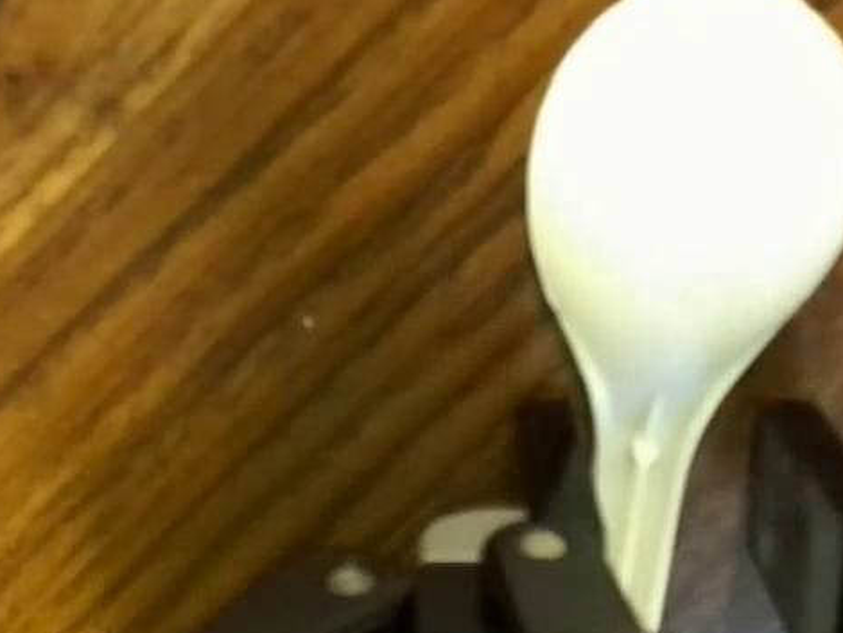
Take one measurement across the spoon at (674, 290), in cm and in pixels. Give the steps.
Real size: about 3.1 cm
Endpoints: (526, 218), (774, 338)
Size in the image = sqrt((774 - 526)^2 + (338 - 218)^2) = 276 px
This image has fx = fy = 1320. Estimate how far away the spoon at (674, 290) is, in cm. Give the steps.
Distance = focal length * real size / size in the image = 1320 * 3.1 / 276 = 14.8 cm
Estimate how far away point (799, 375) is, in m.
0.167
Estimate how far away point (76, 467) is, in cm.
17.0
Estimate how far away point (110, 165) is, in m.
0.149
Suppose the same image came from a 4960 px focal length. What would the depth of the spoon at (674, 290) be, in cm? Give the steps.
Distance = focal length * real size / size in the image = 4960 * 3.1 / 276 = 55.7 cm
